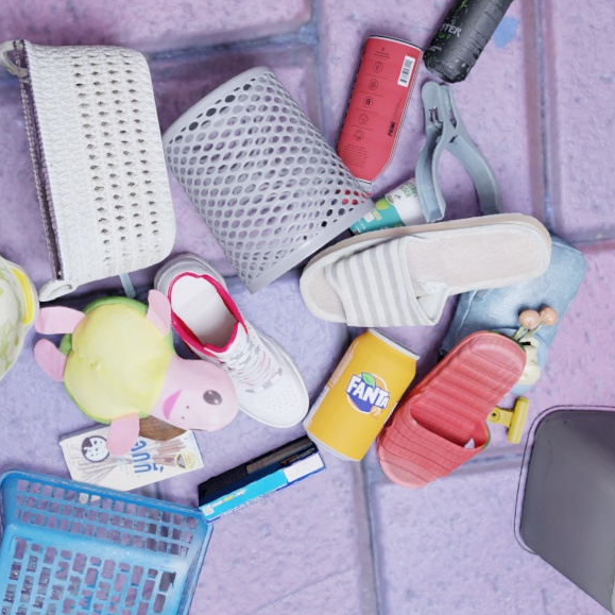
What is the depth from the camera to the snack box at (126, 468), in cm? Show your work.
Edges: (62, 455), (203, 464)
True size across the view ≈ 16.3 cm
Size in the image = √((203 - 62)² + (464 - 455)²) = 141 px
Focal length ≈ 970 px
Depth = focal length × true size / size in the image = 970 × 16.3 / 141 = 112.1 cm
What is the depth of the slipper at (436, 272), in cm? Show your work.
Edges: (300, 291), (550, 258)
True size across the view ≈ 26.8 cm
Size in the image = √((550 - 300)² + (291 - 258)²) = 252 px
Depth = focal length × true size / size in the image = 970 × 26.8 / 252 = 103.2 cm
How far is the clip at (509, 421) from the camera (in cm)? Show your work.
Edges: (517, 397), (517, 443)
True size across the view ≈ 5.5 cm
Size in the image = 443 - 397 = 46 px
Depth = focal length × true size / size in the image = 970 × 5.5 / 46 = 116.0 cm
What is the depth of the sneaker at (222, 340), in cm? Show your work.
Edges: (164, 262), (299, 423)
True size across the view ≈ 23.0 cm
Size in the image = √((299 - 164)² + (423 - 262)²) = 210 px
Depth = focal length × true size / size in the image = 970 × 23.0 / 210 = 106.2 cm
